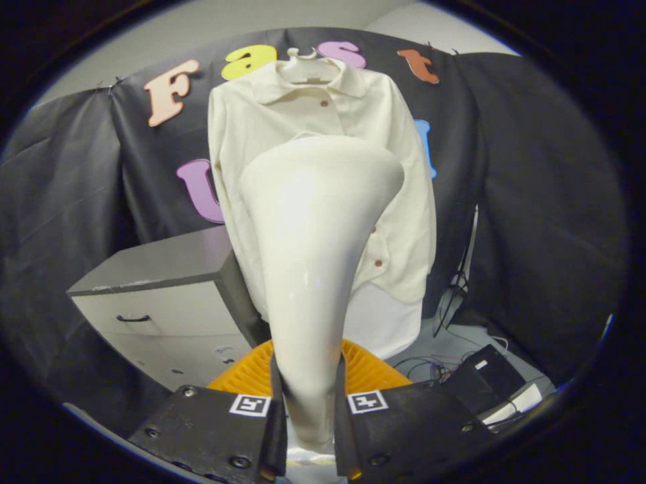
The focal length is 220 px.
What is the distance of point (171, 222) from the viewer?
0.686 meters

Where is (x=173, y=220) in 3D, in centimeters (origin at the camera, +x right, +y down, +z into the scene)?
(-55.5, -9.8, 68.9)

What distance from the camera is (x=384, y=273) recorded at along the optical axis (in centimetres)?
42.6

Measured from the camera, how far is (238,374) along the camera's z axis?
0.084 m

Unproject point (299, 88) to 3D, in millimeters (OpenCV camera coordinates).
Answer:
(-31, -264, 250)

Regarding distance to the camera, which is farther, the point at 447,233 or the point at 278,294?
the point at 447,233

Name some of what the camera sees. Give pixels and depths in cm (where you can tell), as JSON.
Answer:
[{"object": "pale hanger", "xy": [305, 66]}, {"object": "glossy white garment steamer", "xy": [312, 269], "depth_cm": 9.6}]

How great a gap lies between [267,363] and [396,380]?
0.069m

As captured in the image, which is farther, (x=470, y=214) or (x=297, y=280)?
(x=470, y=214)

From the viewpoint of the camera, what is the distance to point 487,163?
2.631ft

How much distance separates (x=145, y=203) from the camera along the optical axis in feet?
1.929

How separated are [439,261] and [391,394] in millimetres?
1136

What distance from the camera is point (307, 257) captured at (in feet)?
0.317

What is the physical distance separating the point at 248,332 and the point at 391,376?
32.7 centimetres

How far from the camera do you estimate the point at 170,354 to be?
380mm

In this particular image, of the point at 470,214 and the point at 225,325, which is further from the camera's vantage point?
the point at 470,214

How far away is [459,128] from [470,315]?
1.282 metres

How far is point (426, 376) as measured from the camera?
903 millimetres
